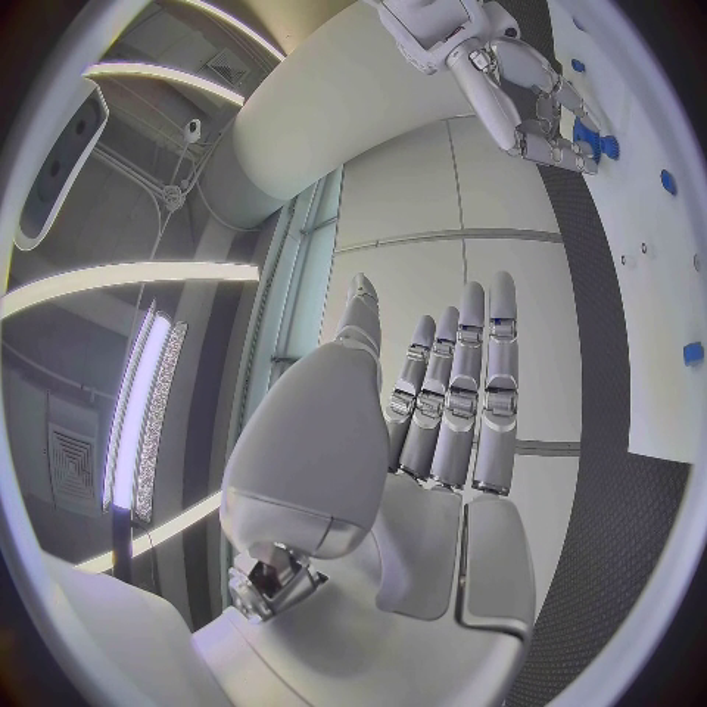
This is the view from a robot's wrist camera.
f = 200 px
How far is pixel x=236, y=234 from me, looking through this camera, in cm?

Approx. 175.7 cm.

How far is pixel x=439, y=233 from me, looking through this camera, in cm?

Approx. 93.9 cm.

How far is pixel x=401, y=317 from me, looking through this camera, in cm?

Approx. 100.4 cm.

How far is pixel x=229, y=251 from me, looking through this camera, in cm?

Approx. 172.3 cm.

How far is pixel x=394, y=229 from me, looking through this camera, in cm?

Approx. 108.3 cm.

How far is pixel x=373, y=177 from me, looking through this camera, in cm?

Approx. 121.5 cm.

